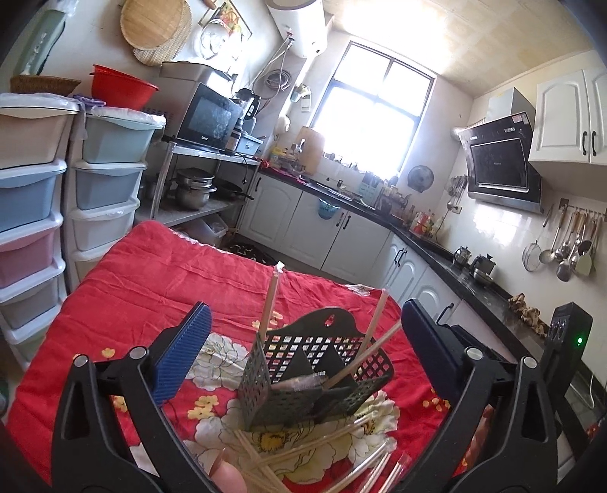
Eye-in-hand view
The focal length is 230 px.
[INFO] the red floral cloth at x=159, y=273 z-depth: 0.4 m
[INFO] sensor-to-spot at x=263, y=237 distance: 2.1 m
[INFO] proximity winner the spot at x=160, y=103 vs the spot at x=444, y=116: The spot at x=160, y=103
